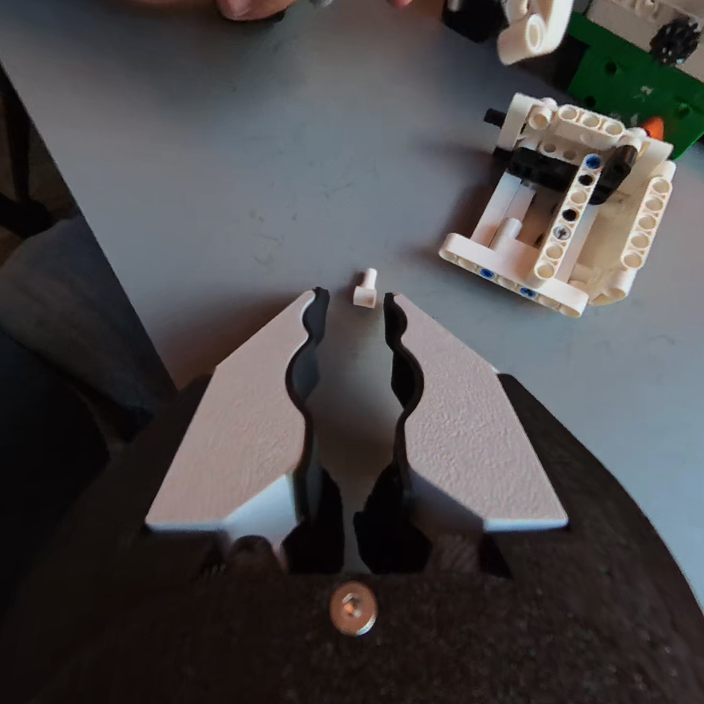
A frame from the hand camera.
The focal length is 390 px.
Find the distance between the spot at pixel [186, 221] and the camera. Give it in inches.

Roughly 6.8 in.

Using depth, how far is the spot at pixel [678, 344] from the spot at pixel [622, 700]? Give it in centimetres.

Roughly 14.4 cm.

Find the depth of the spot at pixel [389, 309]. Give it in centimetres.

Roughly 12.5 cm.

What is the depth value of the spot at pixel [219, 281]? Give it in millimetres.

Roughly 165 mm.

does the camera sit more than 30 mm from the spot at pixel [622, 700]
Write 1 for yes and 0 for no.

1

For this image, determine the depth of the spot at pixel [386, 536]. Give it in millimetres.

Roughly 138 mm.

